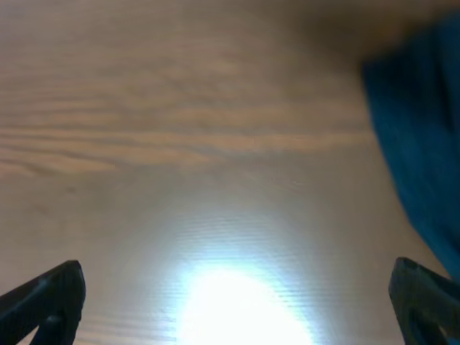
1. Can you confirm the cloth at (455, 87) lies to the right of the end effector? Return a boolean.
true
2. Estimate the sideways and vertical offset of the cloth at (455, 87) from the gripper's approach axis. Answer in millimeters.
right 170 mm, up 31 mm
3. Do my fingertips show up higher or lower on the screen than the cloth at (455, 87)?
lower
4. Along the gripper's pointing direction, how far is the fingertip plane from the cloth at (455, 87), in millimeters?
around 173 mm
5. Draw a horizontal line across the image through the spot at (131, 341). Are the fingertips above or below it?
above
